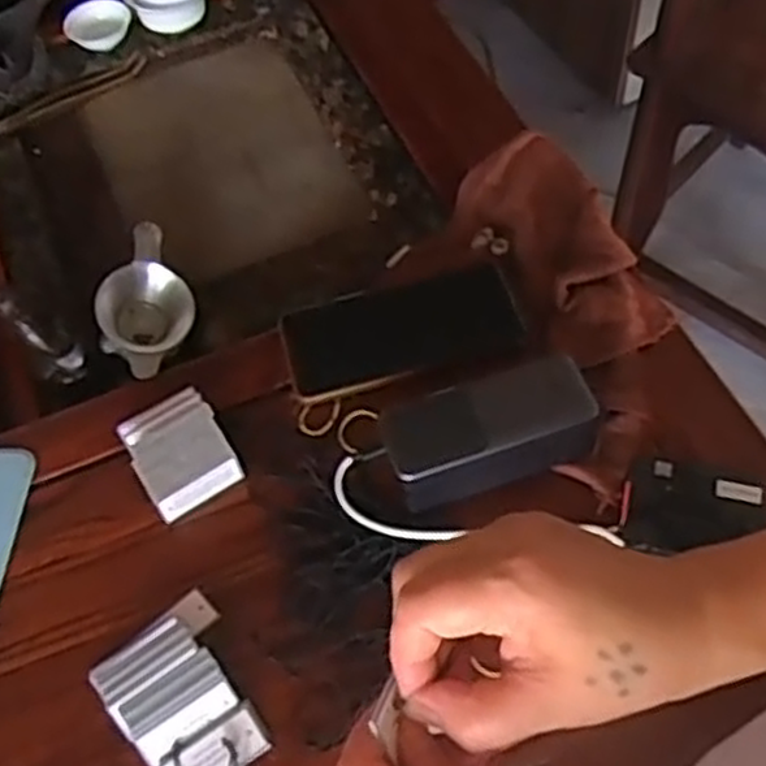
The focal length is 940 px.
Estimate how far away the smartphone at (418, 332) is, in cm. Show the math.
Opposite edges: (287, 363), (517, 306)
Real size parallel to the image plane ≈ 17.0 cm
Apparent size = √((517 − 287)² + (363 − 306)²) = 237 px
Distance from the camera = focal length × real size / apparent size = 940 × 17.0 / 237 = 67.4 cm
